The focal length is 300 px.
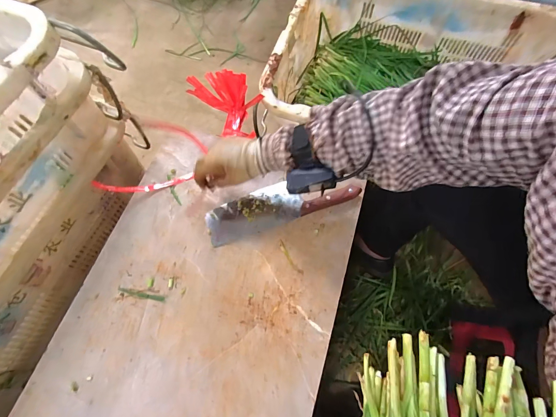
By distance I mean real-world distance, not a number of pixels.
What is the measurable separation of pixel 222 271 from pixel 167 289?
0.308 ft

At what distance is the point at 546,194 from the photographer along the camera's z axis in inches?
8.95

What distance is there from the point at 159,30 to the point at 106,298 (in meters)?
1.097

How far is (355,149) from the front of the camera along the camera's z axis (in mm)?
381

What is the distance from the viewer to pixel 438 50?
819 millimetres

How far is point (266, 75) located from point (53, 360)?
619mm

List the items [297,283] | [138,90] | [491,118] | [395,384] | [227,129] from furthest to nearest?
[138,90] > [227,129] > [297,283] > [491,118] > [395,384]

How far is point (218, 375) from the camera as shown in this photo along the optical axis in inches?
17.56

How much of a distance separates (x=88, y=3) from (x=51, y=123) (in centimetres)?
115.0

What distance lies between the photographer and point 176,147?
60.8 centimetres

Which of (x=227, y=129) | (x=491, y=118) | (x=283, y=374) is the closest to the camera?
(x=491, y=118)

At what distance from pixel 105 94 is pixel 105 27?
0.924 m

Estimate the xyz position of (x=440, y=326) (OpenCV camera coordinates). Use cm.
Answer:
(38.0, 27.6, 68.9)

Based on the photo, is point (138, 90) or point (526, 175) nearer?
point (526, 175)

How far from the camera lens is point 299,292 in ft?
1.619

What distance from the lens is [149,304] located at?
1.610 ft

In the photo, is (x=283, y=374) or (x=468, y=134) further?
(x=283, y=374)

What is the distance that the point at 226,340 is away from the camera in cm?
46.5

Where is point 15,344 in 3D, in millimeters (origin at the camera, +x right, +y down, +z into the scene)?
(-467, 241, 529)

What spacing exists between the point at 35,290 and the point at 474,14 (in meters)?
1.110

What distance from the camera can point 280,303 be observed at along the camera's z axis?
1.598 feet

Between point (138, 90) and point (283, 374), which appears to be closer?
point (283, 374)

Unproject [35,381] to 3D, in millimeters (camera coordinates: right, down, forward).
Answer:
(-374, 266, 459)
